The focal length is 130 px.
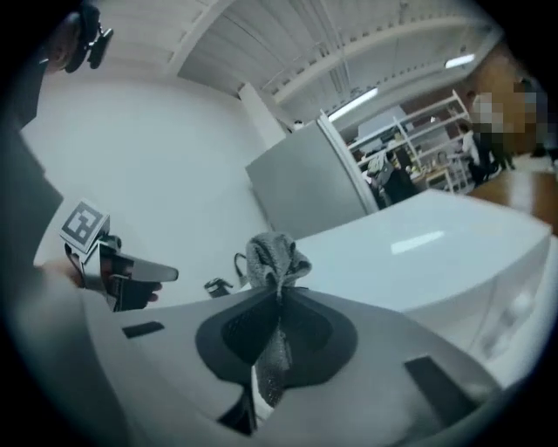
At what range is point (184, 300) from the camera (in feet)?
1.256

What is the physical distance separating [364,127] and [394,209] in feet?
12.244

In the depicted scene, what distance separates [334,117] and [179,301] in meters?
3.629

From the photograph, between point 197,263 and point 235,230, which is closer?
point 197,263

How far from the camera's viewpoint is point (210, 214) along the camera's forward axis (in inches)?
24.46

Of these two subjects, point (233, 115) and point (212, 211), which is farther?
point (233, 115)

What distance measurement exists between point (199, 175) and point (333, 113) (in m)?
3.154

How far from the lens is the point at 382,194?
1441 mm

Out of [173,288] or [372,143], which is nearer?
[173,288]

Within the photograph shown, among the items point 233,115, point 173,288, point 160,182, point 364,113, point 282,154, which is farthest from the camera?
point 364,113

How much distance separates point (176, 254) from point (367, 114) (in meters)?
4.182

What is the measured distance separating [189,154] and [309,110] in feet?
8.627

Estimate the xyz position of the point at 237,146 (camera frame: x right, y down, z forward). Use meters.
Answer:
(-0.352, -0.639, 0.986)

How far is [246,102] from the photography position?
1.404 m

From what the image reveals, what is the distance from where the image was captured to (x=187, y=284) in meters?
0.419

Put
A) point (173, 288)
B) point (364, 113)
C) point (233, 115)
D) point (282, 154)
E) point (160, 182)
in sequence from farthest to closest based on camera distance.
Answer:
point (364, 113) → point (233, 115) → point (282, 154) → point (160, 182) → point (173, 288)

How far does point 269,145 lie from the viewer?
1.415m

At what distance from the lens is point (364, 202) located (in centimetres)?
55.7

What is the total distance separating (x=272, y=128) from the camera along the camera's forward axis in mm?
1424

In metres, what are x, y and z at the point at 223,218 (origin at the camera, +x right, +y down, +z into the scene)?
(-0.299, -0.019, 0.671)

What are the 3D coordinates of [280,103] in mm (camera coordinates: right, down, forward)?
(13, -2140, 1890)

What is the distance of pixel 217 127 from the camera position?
2.882ft

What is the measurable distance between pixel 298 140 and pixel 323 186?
0.283m
